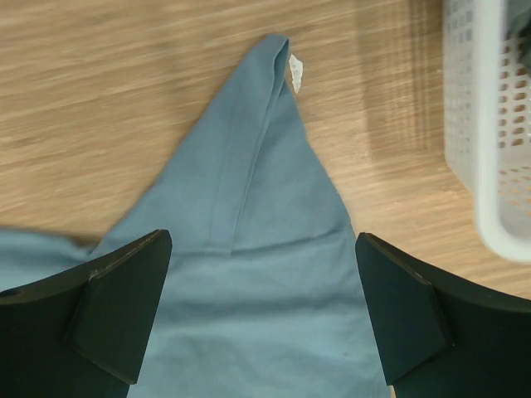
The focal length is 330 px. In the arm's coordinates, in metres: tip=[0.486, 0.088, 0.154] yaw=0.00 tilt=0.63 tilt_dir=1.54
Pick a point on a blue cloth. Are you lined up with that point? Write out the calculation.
Blue cloth: at (262, 318)
Spot straight below the gripper: (259, 181)
Offset right in the image: about 0.004 m
Offset up in the image: about -0.141 m
Image right, in the arm's axes = (cos(yaw), sin(yaw)) = (cos(0.00), sin(0.00)) = (1.000, 0.000)
Image up, in the arm's axes = (-sin(yaw), cos(yaw)) = (0.000, 1.000)
Move = offset right * image right + offset up * image up = 0.004 * (1.000, 0.000) + (-0.141) * (0.000, 1.000) = (0.004, -0.141) m
Target = tip + move = (0.486, 0.088) + (0.004, -0.141) = (0.490, -0.053) m
Length of the move = sqrt(0.004^2 + (-0.141)^2) = 0.141 m
Lined up (within 0.02 m)? 0.141 >= 0.02, so no
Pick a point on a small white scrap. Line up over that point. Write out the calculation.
Small white scrap: at (295, 65)
Spot straight below the gripper: (259, 181)
Offset right in the image: about 0.028 m
Offset up in the image: about 0.093 m
Image right, in the arm's axes = (cos(yaw), sin(yaw)) = (cos(0.00), sin(0.00)) = (1.000, 0.000)
Image up, in the arm's axes = (-sin(yaw), cos(yaw)) = (0.000, 1.000)
Move = offset right * image right + offset up * image up = 0.028 * (1.000, 0.000) + 0.093 * (0.000, 1.000) = (0.028, 0.093) m
Target = tip + move = (0.486, 0.088) + (0.028, 0.093) = (0.514, 0.181) m
Length of the move = sqrt(0.028^2 + 0.093^2) = 0.097 m
Lined up to begin with (within 0.02 m)? 0.097 >= 0.02, so no
